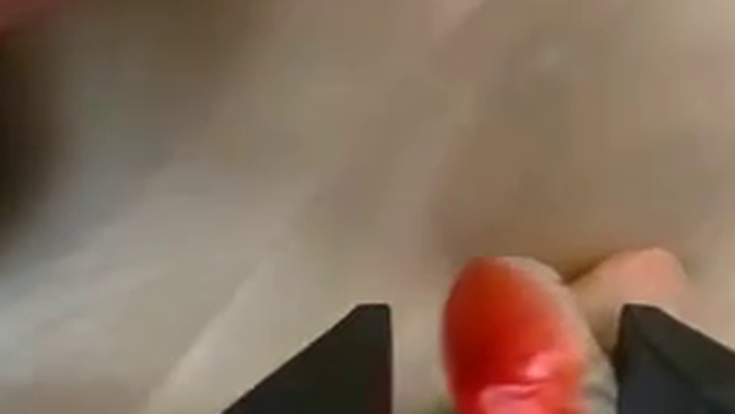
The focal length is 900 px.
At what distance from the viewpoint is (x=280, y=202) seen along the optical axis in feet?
0.39

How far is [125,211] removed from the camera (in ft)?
0.38

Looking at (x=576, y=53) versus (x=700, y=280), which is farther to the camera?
(x=700, y=280)

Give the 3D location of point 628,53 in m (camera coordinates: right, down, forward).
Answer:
(0.033, -0.019, 0.111)

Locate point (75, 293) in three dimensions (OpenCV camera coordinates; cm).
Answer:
(-3.9, 1.2, 12.1)

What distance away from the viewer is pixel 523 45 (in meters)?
0.11

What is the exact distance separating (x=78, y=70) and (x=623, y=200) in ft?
0.24

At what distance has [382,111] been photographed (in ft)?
0.37

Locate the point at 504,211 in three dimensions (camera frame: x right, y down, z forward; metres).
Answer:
(0.019, 0.000, 0.122)

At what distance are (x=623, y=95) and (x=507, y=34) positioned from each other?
0.060 feet

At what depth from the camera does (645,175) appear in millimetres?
121

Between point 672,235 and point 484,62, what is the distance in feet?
0.13

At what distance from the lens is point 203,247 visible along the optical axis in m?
0.12

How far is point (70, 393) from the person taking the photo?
0.13 m

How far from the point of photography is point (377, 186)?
118mm

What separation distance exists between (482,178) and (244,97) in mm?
33

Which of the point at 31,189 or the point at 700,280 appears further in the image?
the point at 700,280

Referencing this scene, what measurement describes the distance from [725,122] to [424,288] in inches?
1.84

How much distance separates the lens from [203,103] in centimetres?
10.9
